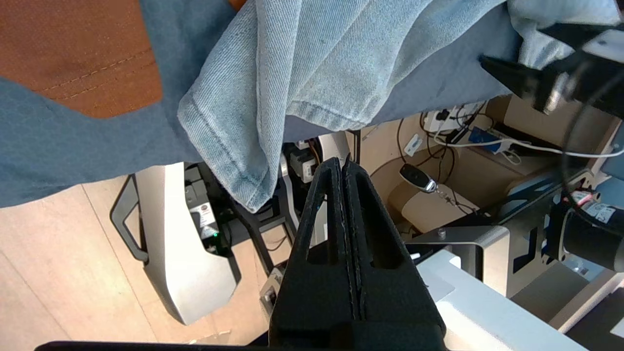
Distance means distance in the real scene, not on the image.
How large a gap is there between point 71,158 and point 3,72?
100 millimetres

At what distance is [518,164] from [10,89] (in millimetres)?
1609

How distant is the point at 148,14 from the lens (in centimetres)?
18.9

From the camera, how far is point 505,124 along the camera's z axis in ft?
4.428

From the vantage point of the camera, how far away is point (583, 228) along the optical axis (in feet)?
1.413

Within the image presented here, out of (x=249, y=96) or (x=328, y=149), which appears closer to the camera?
(x=249, y=96)

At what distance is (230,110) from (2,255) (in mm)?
968

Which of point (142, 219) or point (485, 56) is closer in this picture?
point (485, 56)

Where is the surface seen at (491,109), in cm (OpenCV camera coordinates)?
(75.9, -30.4, 135.0)

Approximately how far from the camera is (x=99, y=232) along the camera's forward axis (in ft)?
2.974

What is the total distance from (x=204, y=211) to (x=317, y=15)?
2.019ft

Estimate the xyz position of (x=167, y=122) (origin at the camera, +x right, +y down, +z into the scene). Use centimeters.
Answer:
(-11.0, -4.4, 23.7)

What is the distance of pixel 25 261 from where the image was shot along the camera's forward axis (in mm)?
835

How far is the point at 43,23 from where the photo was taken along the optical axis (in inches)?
5.61

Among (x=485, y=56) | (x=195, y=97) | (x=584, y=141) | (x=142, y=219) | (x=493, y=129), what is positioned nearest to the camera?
(x=195, y=97)

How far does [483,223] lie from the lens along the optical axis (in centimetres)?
42.1

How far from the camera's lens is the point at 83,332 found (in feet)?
3.307

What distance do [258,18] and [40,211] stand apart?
932mm

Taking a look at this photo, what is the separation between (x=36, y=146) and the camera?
0.681 feet

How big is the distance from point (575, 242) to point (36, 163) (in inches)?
24.12

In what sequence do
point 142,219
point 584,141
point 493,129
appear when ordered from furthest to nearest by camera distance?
point 493,129 > point 584,141 > point 142,219

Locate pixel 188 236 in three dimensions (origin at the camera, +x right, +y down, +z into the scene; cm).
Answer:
(-28.3, 12.7, 71.5)

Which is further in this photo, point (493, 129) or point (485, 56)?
point (493, 129)
